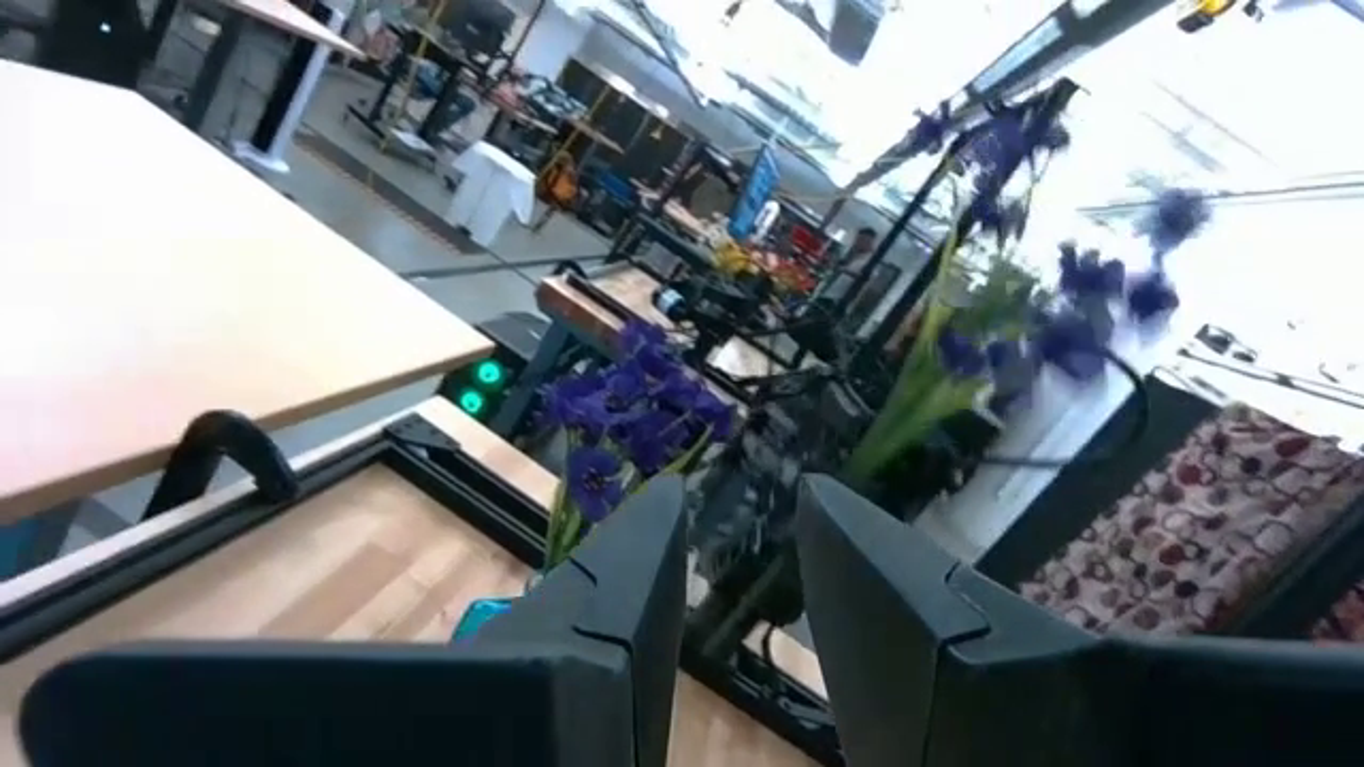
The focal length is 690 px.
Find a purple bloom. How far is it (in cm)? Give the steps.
Pixel: (593, 465)
Endpoints: (568, 486), (621, 481)
Span in pixels = √((621 - 568)² + (486 - 481)²) = 53 px
Actual span ≈ 3.0 cm
Depth = focal length · actual span / span in pixels = 690 · 3.0 / 53 = 39.1 cm
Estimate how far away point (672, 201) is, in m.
3.373
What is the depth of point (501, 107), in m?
5.166
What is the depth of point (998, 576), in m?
3.700
